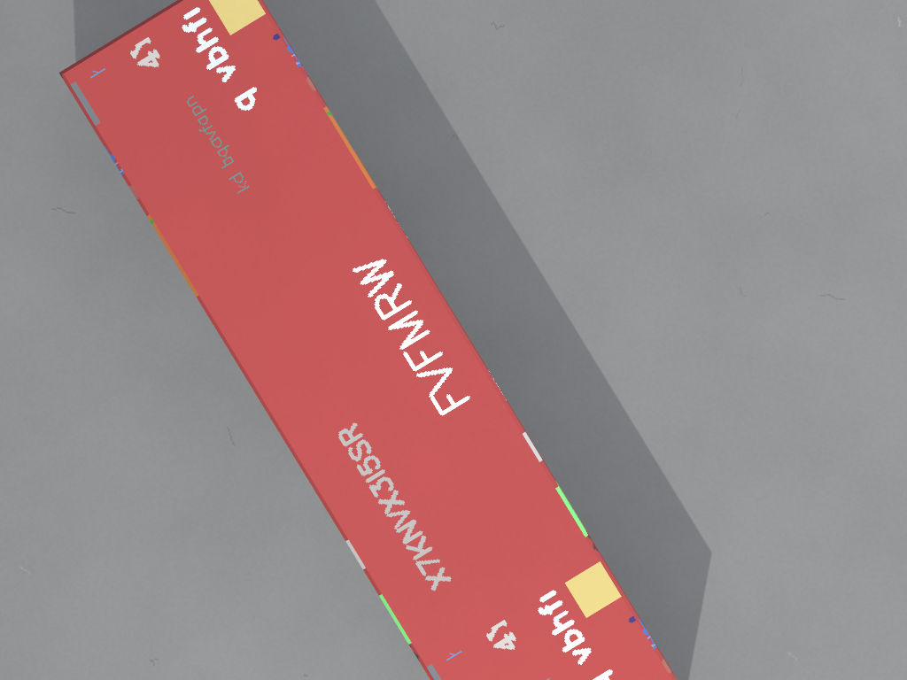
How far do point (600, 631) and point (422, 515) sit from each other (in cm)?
4.7

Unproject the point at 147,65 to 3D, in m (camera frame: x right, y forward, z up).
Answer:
(-0.068, 0.775, 0.061)

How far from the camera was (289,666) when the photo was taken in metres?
0.81

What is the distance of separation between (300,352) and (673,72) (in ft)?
0.37

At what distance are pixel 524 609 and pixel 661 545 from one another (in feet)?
0.16

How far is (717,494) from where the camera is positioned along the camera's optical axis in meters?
0.81

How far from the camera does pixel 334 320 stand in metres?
0.78

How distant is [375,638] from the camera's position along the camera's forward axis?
0.81 meters

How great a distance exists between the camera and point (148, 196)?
0.78 m

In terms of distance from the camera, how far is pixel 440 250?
0.81 m

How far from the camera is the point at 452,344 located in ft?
2.55

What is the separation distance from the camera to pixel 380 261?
0.78 metres

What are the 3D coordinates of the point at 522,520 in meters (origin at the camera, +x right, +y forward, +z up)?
(0.015, 0.777, -0.040)

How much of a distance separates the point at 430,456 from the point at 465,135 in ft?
0.27

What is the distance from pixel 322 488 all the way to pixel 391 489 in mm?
15

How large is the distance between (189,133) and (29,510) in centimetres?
10.2

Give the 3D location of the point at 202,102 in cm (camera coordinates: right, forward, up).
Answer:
(-5.6, 77.5, 5.3)

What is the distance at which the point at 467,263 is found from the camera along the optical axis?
81.2cm
